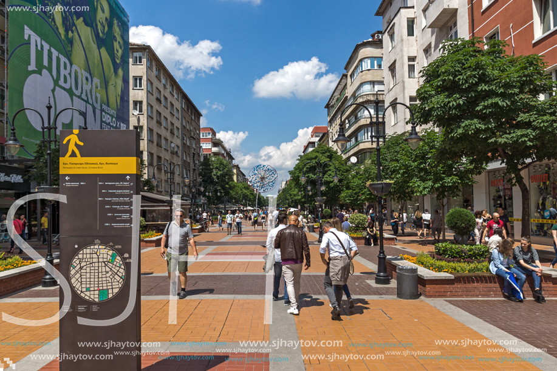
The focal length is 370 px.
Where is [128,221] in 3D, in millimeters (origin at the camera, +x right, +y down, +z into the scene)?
(-1544, 375, 3848)

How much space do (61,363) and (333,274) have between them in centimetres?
431

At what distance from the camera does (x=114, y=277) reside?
388 centimetres

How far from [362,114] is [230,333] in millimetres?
43723

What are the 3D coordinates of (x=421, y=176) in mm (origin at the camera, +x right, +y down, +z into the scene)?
(7313, -436, 19156)

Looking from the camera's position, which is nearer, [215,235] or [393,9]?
[215,235]

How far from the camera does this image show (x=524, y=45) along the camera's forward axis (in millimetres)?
18156

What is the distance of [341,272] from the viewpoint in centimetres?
663

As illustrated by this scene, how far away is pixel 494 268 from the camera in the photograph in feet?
27.0

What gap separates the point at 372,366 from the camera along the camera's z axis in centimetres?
462

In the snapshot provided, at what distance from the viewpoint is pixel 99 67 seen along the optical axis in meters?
32.8

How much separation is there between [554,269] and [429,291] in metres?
3.03

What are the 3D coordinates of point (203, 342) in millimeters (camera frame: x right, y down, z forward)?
(-1095, 2279, 5438)

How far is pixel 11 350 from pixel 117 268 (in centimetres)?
278

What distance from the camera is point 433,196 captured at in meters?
30.8

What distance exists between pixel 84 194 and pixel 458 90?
1064 centimetres

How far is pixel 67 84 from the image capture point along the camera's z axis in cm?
2675

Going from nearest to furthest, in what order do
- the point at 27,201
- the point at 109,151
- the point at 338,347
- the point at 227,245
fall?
the point at 109,151 → the point at 338,347 → the point at 227,245 → the point at 27,201

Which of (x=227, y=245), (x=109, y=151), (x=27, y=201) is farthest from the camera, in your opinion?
(x=27, y=201)

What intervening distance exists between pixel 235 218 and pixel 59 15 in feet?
62.4

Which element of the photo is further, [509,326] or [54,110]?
[54,110]

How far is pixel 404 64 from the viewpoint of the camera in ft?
110
